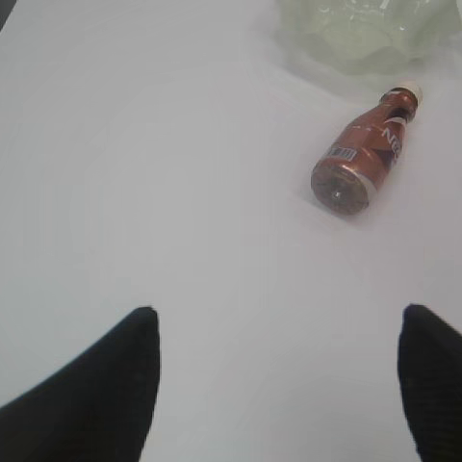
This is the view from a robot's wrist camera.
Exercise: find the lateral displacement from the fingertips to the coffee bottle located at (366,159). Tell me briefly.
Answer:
That's 75 mm right.
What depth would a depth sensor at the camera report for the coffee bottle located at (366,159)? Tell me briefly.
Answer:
Close to 391 mm.
